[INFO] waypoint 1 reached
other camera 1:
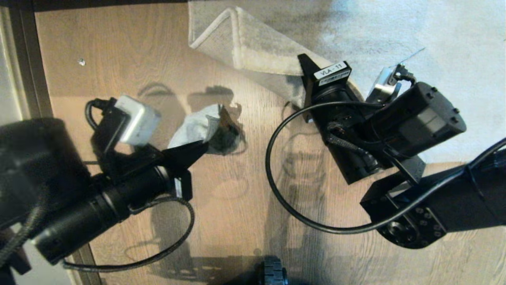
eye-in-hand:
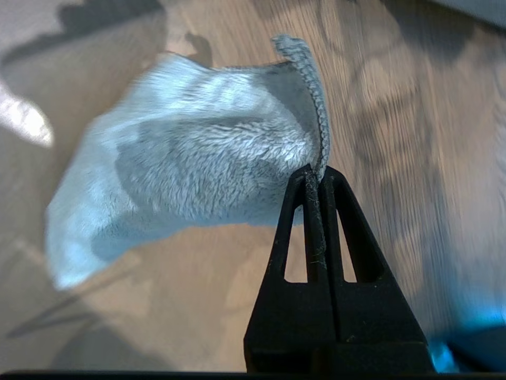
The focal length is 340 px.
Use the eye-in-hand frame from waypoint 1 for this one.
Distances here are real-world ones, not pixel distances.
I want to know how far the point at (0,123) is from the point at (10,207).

Around 65 millimeters.

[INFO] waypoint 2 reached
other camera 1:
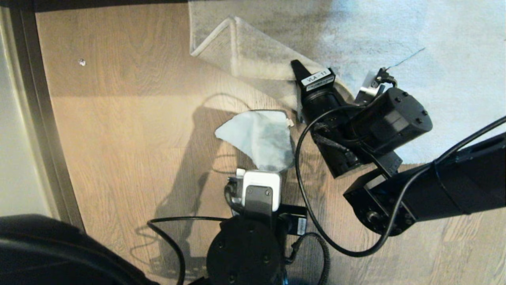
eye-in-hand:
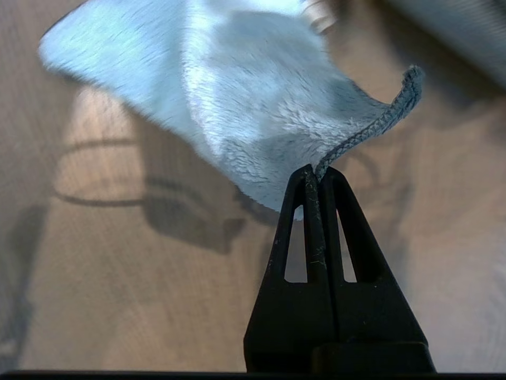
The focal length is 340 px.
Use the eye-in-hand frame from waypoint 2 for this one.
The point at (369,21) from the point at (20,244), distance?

approx 364 millimeters

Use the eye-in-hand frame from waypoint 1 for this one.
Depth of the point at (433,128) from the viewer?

425 millimeters from the camera.

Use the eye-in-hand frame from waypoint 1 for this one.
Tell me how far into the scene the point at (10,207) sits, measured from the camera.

I'd estimate 286 millimeters.

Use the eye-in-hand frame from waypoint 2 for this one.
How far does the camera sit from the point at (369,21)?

About 276 millimeters.

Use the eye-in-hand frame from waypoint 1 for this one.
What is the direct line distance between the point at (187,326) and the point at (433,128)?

Close to 387 millimeters.

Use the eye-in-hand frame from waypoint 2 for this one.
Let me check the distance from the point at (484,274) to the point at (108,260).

Just about 426 millimeters.

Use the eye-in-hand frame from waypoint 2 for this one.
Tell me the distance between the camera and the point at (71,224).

331 millimeters or so.

